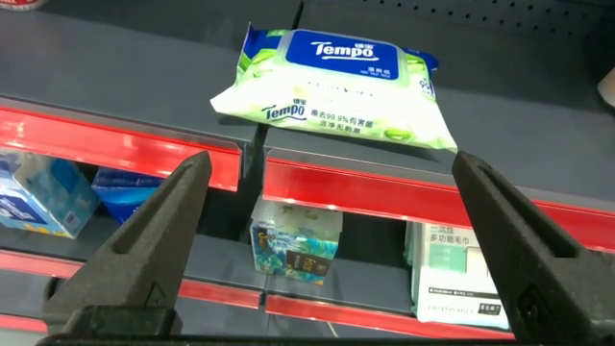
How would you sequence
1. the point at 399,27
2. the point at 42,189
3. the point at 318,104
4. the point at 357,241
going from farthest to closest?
1. the point at 357,241
2. the point at 42,189
3. the point at 399,27
4. the point at 318,104

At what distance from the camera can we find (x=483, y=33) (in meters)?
0.432

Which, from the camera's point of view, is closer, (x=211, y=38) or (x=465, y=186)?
(x=465, y=186)

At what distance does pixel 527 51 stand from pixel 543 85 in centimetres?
7.0

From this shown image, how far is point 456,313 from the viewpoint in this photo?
1.814ft

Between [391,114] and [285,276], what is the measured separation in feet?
1.462

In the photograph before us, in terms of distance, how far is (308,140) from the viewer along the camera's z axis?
282mm

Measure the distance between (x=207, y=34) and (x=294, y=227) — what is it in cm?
28.0

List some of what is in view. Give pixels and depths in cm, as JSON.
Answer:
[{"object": "wipes pack", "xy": [331, 82], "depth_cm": 25.2}]

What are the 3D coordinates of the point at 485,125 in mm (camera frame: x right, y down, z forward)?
(186, -48, 322)

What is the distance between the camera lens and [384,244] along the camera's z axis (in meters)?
0.658

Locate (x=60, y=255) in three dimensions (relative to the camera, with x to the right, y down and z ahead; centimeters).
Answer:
(-48.8, 16.6, 61.6)

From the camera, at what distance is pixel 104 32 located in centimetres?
34.6

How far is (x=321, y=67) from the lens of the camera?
25.6 centimetres

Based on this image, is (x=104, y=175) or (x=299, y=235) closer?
(x=299, y=235)

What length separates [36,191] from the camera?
507mm

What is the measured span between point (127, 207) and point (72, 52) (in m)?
0.355

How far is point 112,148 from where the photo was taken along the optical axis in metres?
0.278
